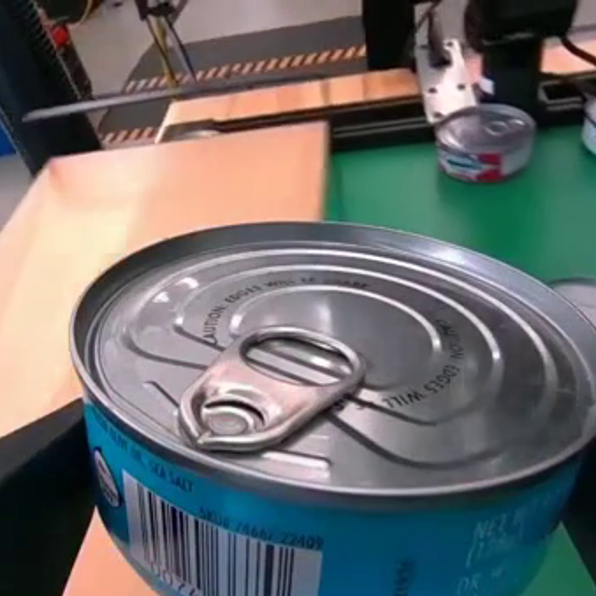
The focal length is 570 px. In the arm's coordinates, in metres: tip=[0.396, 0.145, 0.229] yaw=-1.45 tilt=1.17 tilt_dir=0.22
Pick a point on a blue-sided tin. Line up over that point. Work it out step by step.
Blue-sided tin: at (347, 438)
Where the gripper would land: (324, 421)
Offset right in the picture ≈ 0.006 m
Offset up in the picture ≈ -0.025 m
Picture right, in the arm's axes = (cos(yaw), sin(yaw)) = (cos(-1.45), sin(-1.45)) = (0.121, -0.993)
Picture up, in the arm's axes = (-sin(yaw), cos(yaw)) = (0.993, 0.121)
Move = offset right * picture right + offset up * picture up = 0.006 * (0.121, -0.993) + (-0.025) * (0.993, 0.121) = (-0.024, -0.009) m
Goal = tip + move = (0.396, 0.145) + (-0.024, -0.009) = (0.372, 0.136) m
Length of the move = sqrt((-0.024)^2 + (-0.009)^2) = 0.026 m
Lined up to begin with (within 0.02 m)? 0.026 >= 0.02, so no
